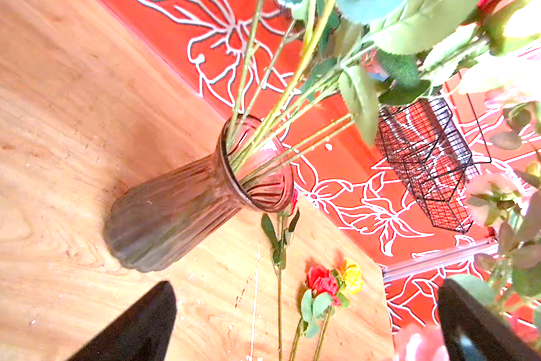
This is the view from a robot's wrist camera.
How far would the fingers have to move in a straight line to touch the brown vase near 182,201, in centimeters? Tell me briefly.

It's 21.1 cm.

